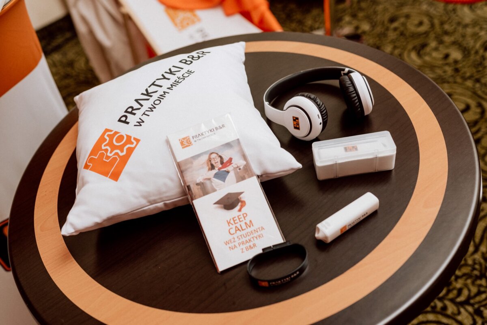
How far does the white on-ear headphone lie from the point of view of this shot? Reply in plain English.
Answer:
Depth: 38.7 inches.
Say which is nearer to the lens: the headphone headband or the white pillow. Reply in plain English.
Answer:
The closer one is the white pillow.
Taking the white tube at (346,217) as the reference, how far behind it is the point at (343,129) in depth? Reply in plain English.
Answer:
The point at (343,129) sits 5.9 inches further back.
Which of the point at (255,45) and the point at (465,174) is the camera farther from? Reply in plain English.
Answer:
The farther one is the point at (255,45).
Depth to the point at (171,115), please. Reply in plain English.
Answer:
38.3 inches or so.
Based on this photo, what's the distance between the headphone headband at (304,80) and the white on-ear headphone at (311,106)? Reply in plain English.
Answer:
About 7.2 inches.
dist the white pillow at (143,131) to the white tube at (346,217)? Reply in plain English.
Answer:
I'd say 12.7 inches.
